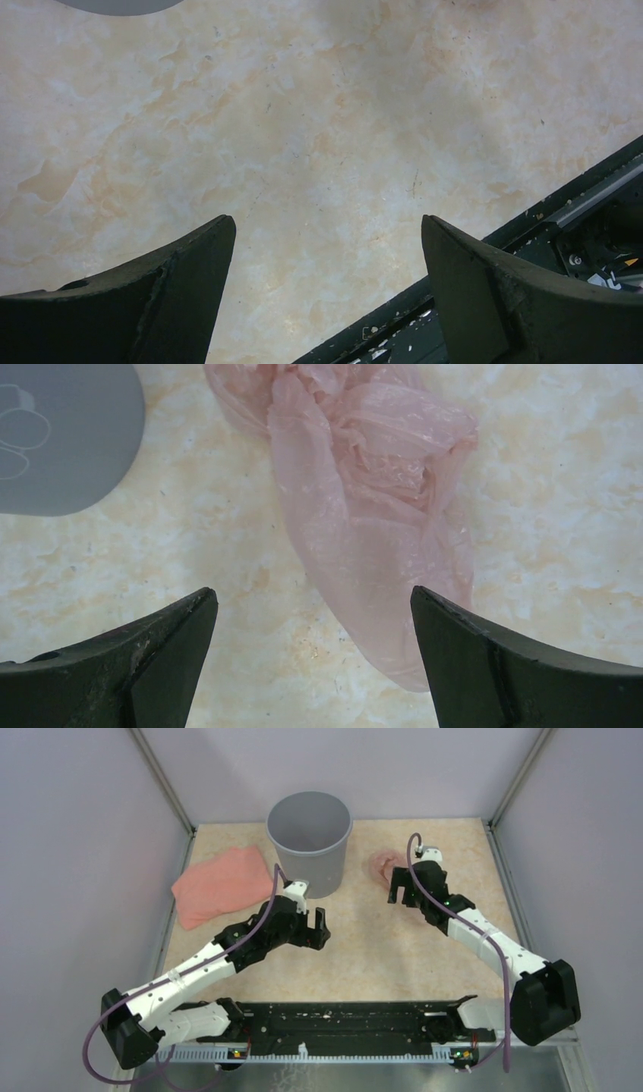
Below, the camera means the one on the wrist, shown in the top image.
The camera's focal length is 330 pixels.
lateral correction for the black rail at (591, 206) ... right
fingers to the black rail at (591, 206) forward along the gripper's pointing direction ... 16.3 centimeters
